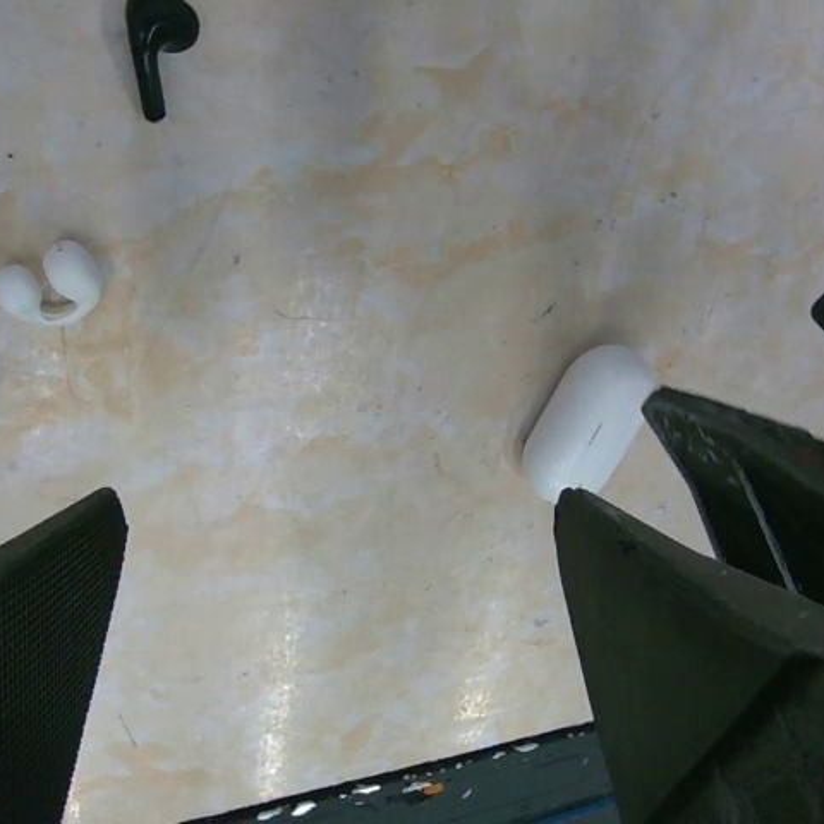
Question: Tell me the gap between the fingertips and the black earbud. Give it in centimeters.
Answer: 12.8

